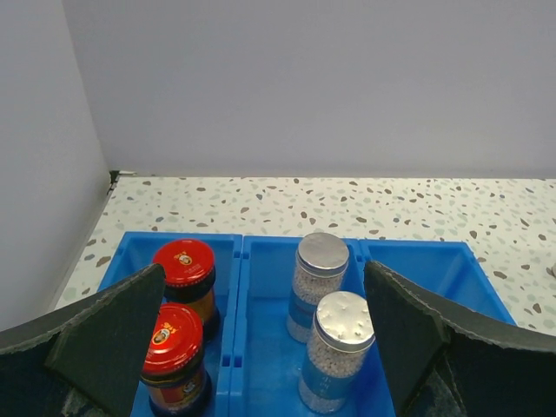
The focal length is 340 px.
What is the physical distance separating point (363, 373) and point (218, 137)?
21.31 inches

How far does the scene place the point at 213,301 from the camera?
40.8 cm

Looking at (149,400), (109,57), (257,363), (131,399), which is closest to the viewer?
(131,399)

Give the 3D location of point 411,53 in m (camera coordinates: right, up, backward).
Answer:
(0.245, 0.303, -0.645)

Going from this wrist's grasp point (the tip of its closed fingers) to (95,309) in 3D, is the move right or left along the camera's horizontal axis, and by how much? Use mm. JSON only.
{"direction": "left", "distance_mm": 44}

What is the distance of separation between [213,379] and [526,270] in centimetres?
55.0

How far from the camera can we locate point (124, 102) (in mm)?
663

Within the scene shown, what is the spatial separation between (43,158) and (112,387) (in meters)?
0.54

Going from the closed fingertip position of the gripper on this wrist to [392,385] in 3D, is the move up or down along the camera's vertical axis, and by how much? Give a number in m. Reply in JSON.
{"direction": "down", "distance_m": 0.034}

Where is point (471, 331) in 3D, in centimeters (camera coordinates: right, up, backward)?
(4.1, -2.6, -7.2)

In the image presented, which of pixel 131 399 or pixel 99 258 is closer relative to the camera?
pixel 131 399

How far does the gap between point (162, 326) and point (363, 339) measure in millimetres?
178

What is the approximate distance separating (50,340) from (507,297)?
625mm

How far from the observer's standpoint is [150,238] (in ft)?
1.41

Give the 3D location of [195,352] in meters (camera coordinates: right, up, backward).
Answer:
(-0.076, -0.123, -0.294)

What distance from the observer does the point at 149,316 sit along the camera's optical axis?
0.422ft

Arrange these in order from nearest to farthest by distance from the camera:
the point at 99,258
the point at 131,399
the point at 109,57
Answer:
the point at 131,399
the point at 99,258
the point at 109,57

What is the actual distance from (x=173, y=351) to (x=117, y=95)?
21.76 inches

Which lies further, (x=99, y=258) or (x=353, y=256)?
(x=99, y=258)

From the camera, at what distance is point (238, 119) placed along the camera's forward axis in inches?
27.69

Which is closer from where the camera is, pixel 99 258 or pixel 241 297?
pixel 241 297

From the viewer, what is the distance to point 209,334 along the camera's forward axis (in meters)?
0.43

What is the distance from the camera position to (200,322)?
0.31m

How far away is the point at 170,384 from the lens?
11.56 inches

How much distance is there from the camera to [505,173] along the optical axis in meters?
0.84

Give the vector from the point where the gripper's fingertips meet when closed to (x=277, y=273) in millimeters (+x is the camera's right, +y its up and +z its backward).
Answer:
(0, -61, -320)

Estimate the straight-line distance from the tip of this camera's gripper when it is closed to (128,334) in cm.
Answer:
5.9
